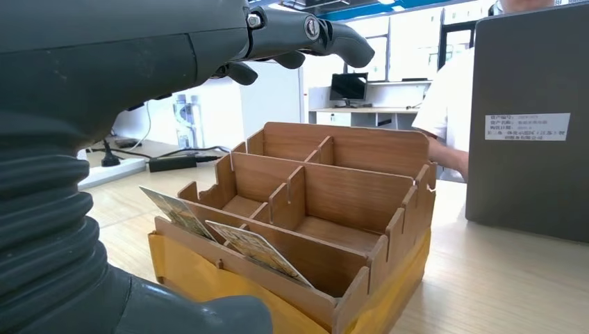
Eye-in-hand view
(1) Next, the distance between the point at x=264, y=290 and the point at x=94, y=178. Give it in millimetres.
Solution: 582 millimetres
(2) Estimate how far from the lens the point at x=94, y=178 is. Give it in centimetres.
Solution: 61.6 centimetres
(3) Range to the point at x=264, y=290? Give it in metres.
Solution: 0.193 metres
